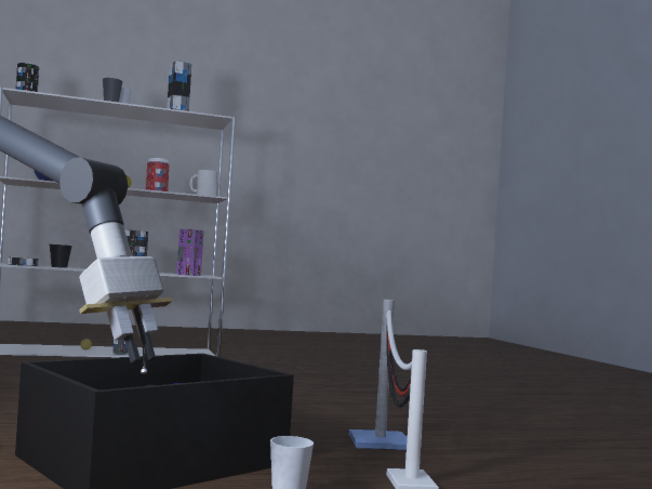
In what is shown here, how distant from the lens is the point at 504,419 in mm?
1807

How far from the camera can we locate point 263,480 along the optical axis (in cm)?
114.2

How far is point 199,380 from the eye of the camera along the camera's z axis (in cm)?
144.6

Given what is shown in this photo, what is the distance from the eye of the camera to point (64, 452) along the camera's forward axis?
40.69 inches

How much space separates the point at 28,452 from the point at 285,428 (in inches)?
18.04

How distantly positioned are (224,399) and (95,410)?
0.237m

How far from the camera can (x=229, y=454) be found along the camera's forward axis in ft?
3.771

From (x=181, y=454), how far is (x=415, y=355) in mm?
437

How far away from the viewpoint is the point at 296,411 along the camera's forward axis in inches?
67.47

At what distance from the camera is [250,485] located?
1.114 m

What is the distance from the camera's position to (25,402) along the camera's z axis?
1.158 m

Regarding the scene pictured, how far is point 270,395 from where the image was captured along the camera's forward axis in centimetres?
121.4

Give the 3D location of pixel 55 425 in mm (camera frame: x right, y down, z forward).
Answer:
(-442, 296, 1062)

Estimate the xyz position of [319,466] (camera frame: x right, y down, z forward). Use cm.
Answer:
(-1.2, 42.1, 124.9)

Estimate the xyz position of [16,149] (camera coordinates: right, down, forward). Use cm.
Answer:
(-44.8, -13.7, 95.2)
